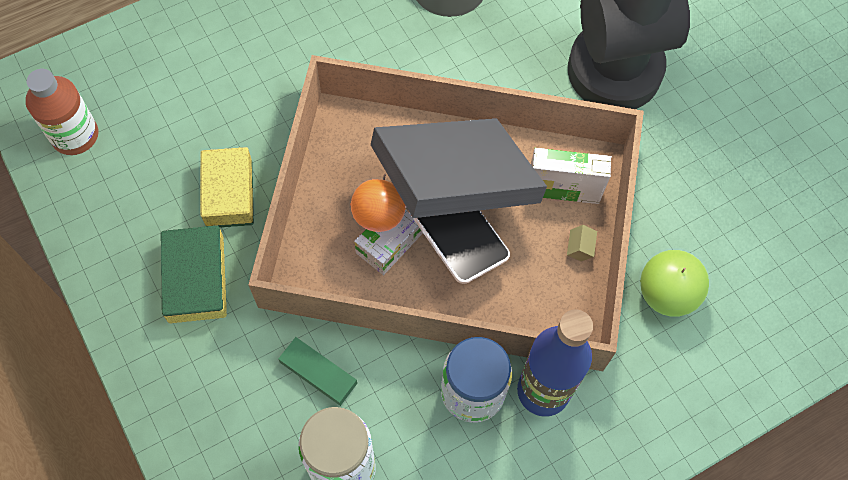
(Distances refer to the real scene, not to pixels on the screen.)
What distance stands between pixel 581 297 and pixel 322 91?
0.413 metres

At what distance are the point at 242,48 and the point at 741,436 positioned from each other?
0.769 meters

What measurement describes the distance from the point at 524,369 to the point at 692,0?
591 millimetres

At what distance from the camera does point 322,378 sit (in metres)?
1.087

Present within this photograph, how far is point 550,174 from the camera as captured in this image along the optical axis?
1.134m

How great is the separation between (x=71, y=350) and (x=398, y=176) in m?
0.925

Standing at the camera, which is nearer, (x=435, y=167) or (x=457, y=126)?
(x=435, y=167)

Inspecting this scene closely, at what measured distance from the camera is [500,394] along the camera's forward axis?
3.331ft

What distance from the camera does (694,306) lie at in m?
1.094

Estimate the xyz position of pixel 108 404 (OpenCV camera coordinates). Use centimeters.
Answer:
(-58.4, 30.4, 182.3)

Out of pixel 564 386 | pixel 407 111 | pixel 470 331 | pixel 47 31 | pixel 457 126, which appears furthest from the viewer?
pixel 47 31

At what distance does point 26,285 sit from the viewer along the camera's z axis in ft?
5.305

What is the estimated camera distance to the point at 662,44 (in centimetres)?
114.0

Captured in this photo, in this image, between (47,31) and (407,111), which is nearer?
(407,111)

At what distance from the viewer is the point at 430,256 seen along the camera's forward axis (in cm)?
116.0

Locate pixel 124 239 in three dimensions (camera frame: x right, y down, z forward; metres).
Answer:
(-0.354, -0.001, 1.166)

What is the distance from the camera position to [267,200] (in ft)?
3.900
